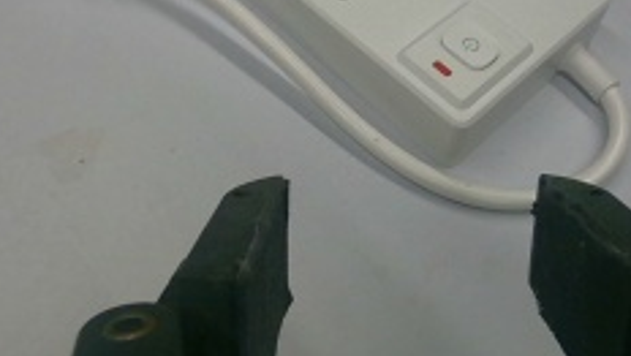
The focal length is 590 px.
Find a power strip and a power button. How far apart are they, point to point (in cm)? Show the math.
Power strip: pixel (428, 4), depth ~ 20.3 cm
Power button: pixel (471, 44), depth ~ 19.2 cm
Gap across the image ~ 2.1 cm
Depth gap = 20.3 - 19.2 = 1.1 cm
Total distance = sqrt(gap across the image**2 + depth gap**2) = sqrt(2.1**2 + 1.1**2) = 2.4 cm
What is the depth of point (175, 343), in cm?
6.6
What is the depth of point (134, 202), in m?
0.190
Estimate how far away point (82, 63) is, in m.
0.214
